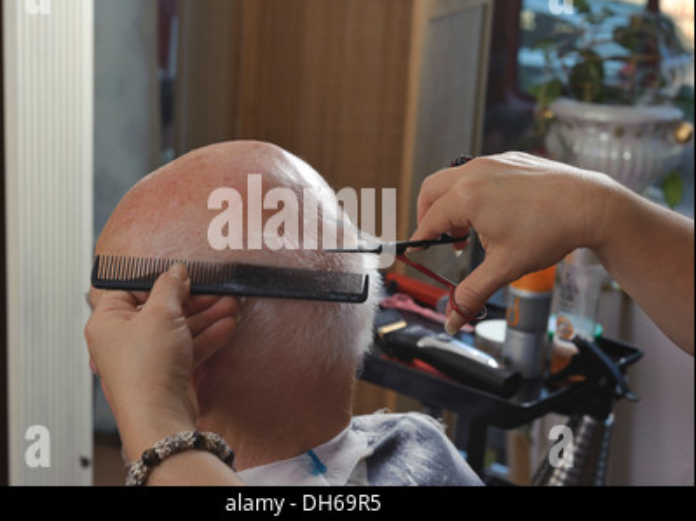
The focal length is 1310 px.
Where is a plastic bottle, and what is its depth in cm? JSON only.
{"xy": [529, 323], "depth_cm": 138.6}
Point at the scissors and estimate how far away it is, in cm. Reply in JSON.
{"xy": [405, 260], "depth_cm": 92.0}
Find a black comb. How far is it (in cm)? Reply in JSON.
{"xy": [231, 277], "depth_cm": 86.2}
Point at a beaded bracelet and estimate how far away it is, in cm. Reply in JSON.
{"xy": [173, 448], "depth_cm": 76.3}
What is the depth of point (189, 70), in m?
1.714
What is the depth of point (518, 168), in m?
0.835
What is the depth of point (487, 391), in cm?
134.0
